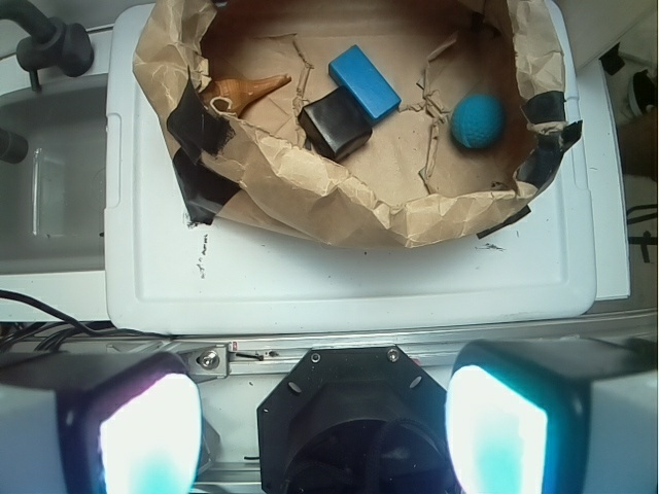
Prompt: Say the depth of point (646, 267). Give it in centimetres.
Response: Somewhere near 28.5cm.

Prompt: What's the distance between point (530, 224) and point (443, 97) (centimetres)?
Response: Around 13.3cm.

Prompt: Please report the distance between the lens and point (120, 183). Give it in centimetres.
Response: Its depth is about 27.7cm.

Prompt: Where along the depth axis is point (216, 289), counting from the camera (centimetres)?
Response: Close to 27.4cm.

